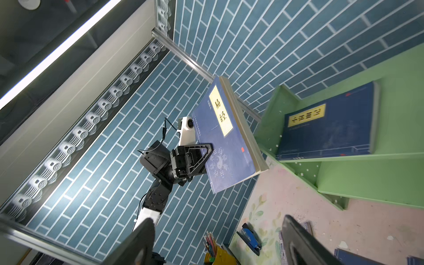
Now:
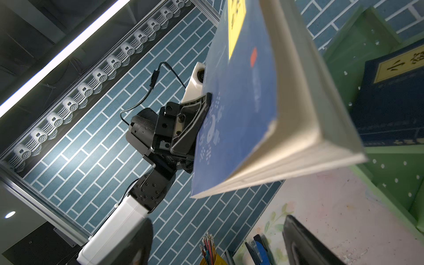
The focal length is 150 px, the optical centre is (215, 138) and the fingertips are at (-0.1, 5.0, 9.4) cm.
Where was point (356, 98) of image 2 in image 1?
[283, 133]
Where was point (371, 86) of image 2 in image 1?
[287, 128]
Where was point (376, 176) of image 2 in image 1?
[296, 170]
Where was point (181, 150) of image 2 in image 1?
[195, 173]
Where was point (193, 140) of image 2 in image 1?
[202, 166]
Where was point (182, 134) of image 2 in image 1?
[196, 165]
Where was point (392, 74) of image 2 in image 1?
[293, 124]
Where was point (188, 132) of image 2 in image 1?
[200, 163]
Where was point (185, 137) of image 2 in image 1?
[198, 166]
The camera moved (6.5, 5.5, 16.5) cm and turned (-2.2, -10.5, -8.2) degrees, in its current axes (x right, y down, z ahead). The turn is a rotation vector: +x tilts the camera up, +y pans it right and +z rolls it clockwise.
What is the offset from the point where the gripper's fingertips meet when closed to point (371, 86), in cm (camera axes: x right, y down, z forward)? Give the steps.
Match in image 1: (287, 128)
Lens distortion: small
Corrected for the turn = (287, 128) rotated by (2.2, 10.5, 8.2) degrees = (326, 134)
Parallax in y = 134 − 86 = 48 px
Pixels from centre = 134 − 138 = -4 px
Depth = (focal length × move down − pixels from centre × move ahead) ÷ parallax = (150 × 5.5 − (-4) × 16.5) ÷ 48 = (825 − (-66)) ÷ 48 = 891 ÷ 48 = 18.6 cm
Right of the camera ≈ 19.3 cm
Down from the camera ≈ -6.2 cm
Offset = (right, down, depth) − fingertips = (19.3, -6.2, 18.6) − (-0.1, 5.0, 9.4) = (19.4, -11.2, 9.2) cm
Would closing now pinch that exact spot? no
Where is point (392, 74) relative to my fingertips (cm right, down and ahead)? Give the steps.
Match in image 1: (293, 124)
Lens distortion: small
Corrected for the turn = (293, 124) rotated by (2.2, 10.5, 8.2) degrees = (334, 131)
Parallax in x = 334 − 392 = -58 px
Pixels from centre = 334 − 215 = 119 px
Depth = (focal length × move right − pixels from centre × move ahead) ÷ parallax = (150 × 6.5 − 119 × 16.5) ÷ (-58) = (975 − 1963.5) ÷ (-58) = -988.5 ÷ (-58) = 17.0 cm
Right of the camera ≈ 20.0 cm
Down from the camera ≈ -6.9 cm
Offset = (right, down, depth) − fingertips = (20.0, -6.9, 17.0) − (-0.1, 5.0, 9.4) = (20.1, -11.9, 7.6) cm
Would closing now pinch that exact spot? no
